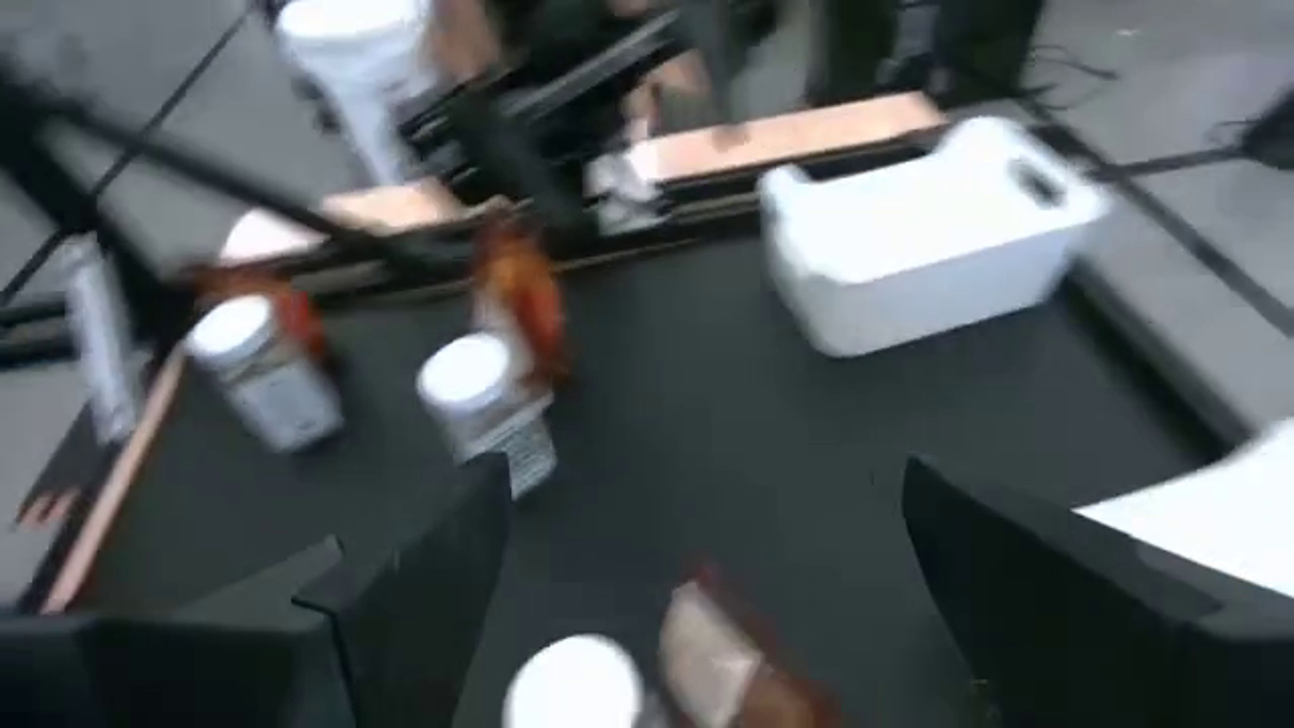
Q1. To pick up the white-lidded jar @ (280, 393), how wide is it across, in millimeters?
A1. 54 mm

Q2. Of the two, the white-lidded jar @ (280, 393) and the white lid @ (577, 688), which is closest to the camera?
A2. the white lid

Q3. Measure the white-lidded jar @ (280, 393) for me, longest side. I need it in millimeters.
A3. 111 mm

